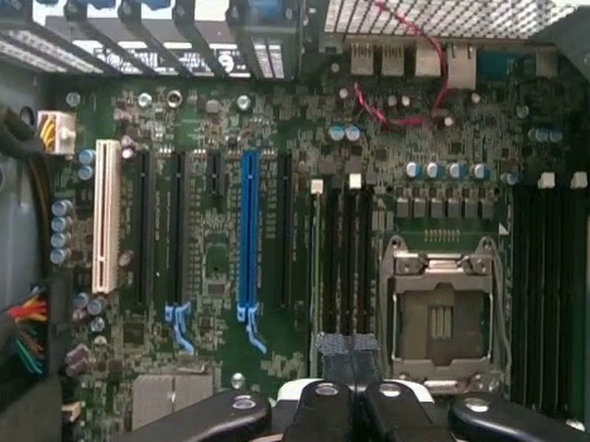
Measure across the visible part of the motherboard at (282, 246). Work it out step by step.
Physical size ≈ 27.7 cm
Endpoints: (55, 267), (514, 226)
Size in pixels = sqrt((514 - 55)^2 + (267 - 226)^2) = 461 px
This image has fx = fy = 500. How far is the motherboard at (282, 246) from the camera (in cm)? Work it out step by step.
Depth = focal length * physical size / size in pixels = 500 * 27.7 / 461 = 30.0 cm
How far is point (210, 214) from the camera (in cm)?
29.7
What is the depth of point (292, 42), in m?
0.210
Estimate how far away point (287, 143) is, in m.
0.301
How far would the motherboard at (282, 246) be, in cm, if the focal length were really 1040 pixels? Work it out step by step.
Depth = focal length * physical size / size in pixels = 1040 * 27.7 / 461 = 62.5 cm
